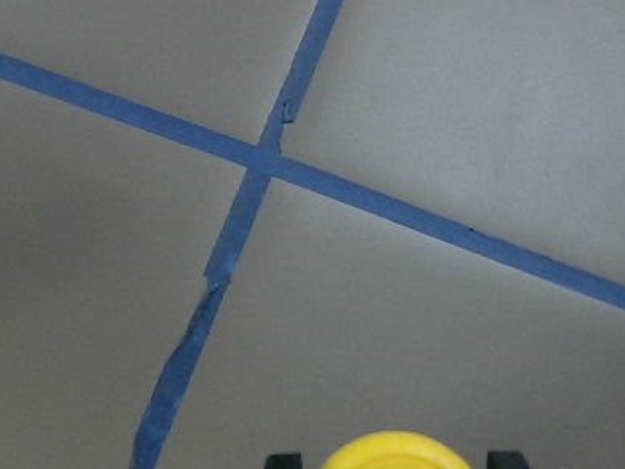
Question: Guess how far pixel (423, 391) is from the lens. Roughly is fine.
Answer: 0.27 meters

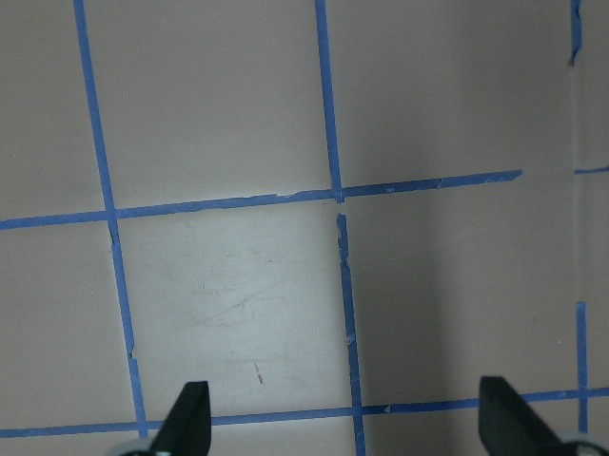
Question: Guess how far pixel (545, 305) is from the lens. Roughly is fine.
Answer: 0.46 meters

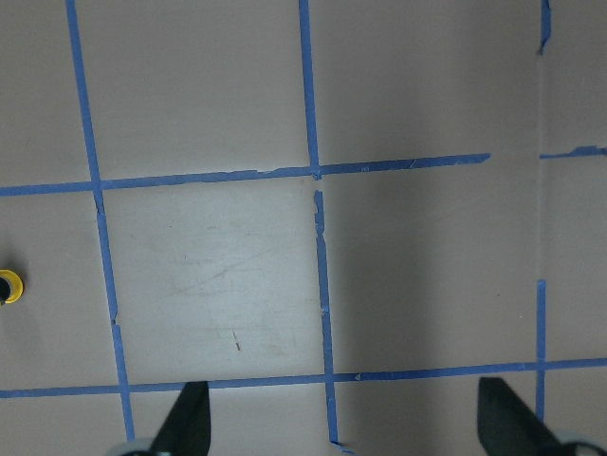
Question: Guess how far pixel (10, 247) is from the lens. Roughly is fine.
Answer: 0.50 meters

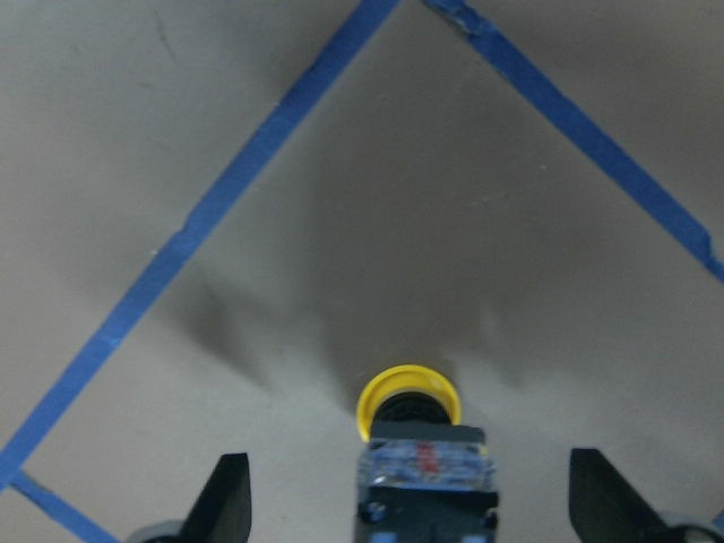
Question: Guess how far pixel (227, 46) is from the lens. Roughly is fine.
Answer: 0.18 meters

